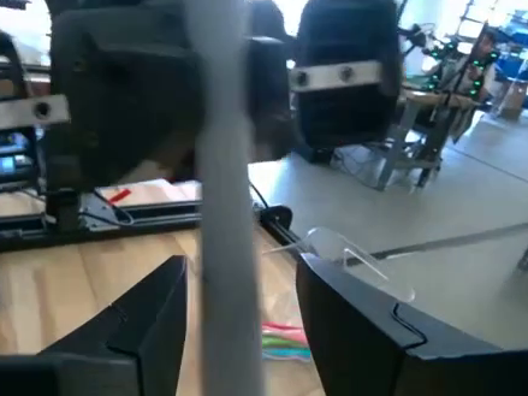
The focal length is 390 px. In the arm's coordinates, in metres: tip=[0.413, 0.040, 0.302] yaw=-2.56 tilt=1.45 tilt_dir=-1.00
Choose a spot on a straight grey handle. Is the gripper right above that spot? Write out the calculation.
Straight grey handle: pixel (220, 211)
Going straight down, the gripper lands at: (249, 275)
Error right in the picture ≈ -0.010 m
Error up in the picture ≈ -0.001 m
Picture right, in the arm's axes = (cos(yaw), sin(yaw)) = (cos(-2.56), sin(-2.56)) = (-0.836, -0.549)
Picture up, in the arm's axes = (-sin(yaw), cos(yaw)) = (0.549, -0.836)
Move = error right * picture right + error up * picture up = -0.010 * (-0.836, -0.549) + (-0.001) * (0.549, -0.836) = (0.008, 0.006) m
Goal = tip + move = (0.413, 0.040) + (0.008, 0.006) = (0.421, 0.046) m
Length of the move = sqrt(0.008^2 + 0.006^2) = 0.010 m
Lined up (within 0.02 m)? 0.010 < 0.02, so yes
